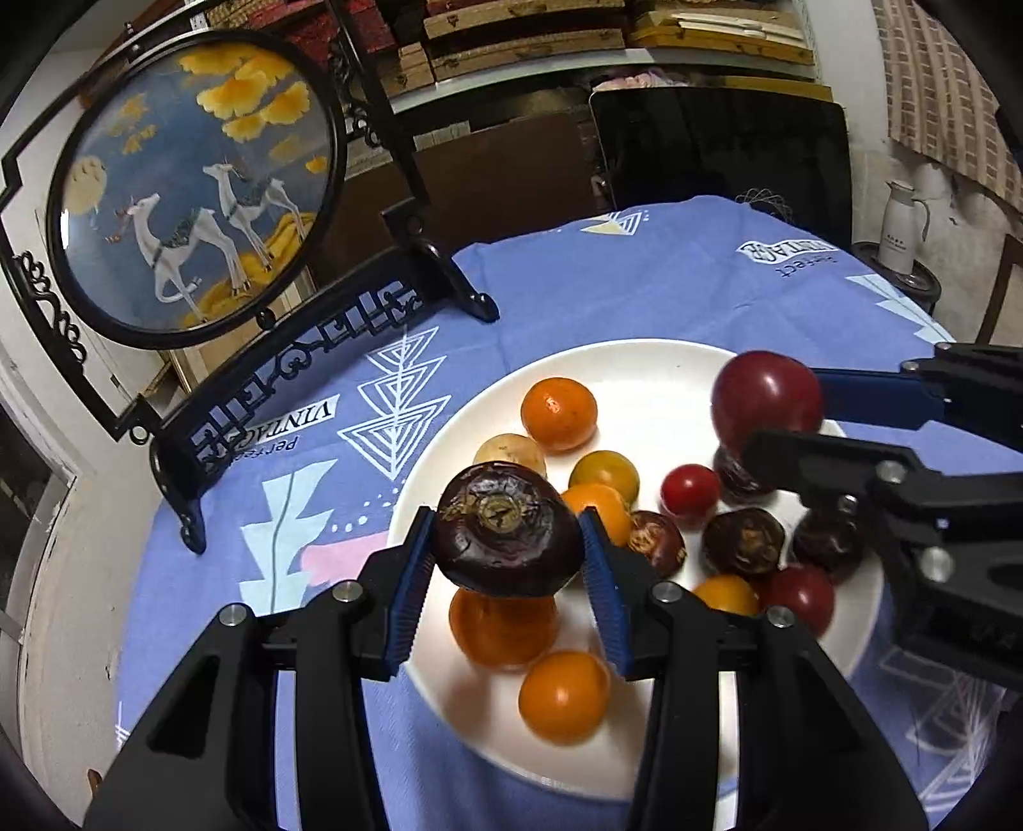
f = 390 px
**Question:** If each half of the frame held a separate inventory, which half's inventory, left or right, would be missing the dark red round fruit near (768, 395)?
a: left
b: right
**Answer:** a

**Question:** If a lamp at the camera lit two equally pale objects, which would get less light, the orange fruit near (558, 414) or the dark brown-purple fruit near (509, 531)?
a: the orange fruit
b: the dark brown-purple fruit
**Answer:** a

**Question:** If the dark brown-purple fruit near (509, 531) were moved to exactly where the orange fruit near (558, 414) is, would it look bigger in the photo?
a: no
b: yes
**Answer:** a

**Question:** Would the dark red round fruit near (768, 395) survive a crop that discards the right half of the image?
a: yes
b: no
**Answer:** b

